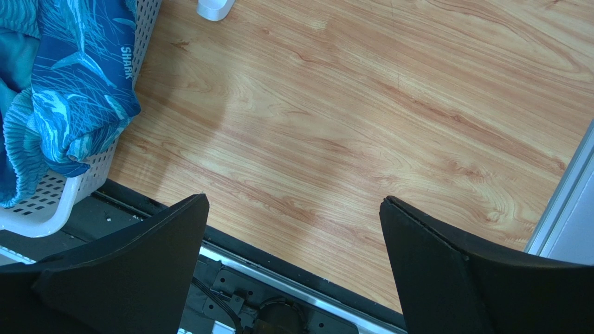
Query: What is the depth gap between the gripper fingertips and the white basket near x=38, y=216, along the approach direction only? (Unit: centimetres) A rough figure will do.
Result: Looks like 8 centimetres.
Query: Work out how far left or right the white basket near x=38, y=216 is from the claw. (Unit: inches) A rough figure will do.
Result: That's 11 inches left.
